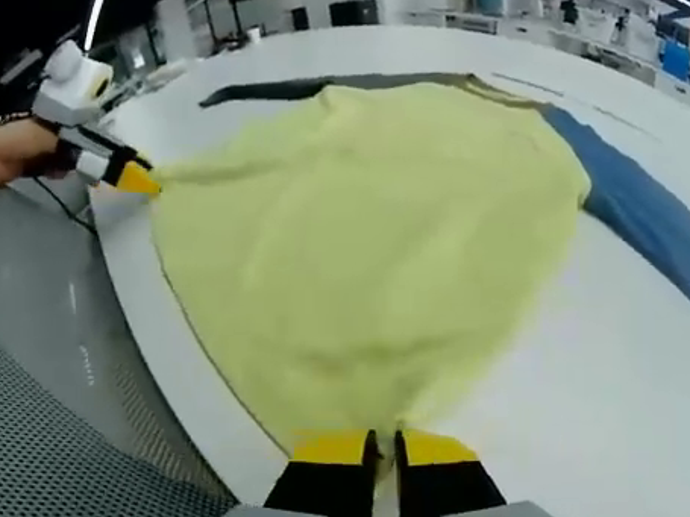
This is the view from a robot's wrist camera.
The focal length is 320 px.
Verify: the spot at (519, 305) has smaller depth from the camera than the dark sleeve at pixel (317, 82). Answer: Yes.
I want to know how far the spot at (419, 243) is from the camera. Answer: The depth is 18 cm.
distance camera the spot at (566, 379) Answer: I'd estimate 11 cm.
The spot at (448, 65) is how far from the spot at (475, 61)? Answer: approx 9 cm
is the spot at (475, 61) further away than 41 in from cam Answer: No.
